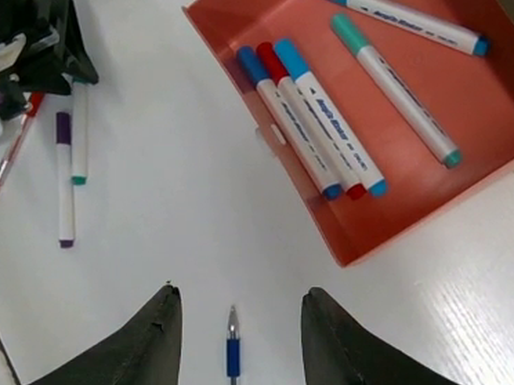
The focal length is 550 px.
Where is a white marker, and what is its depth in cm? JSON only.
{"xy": [332, 119], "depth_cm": 34.2}
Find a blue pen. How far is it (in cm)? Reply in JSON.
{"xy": [234, 367], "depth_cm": 42.0}
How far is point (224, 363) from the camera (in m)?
0.429
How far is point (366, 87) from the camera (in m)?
0.345
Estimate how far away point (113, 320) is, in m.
0.460
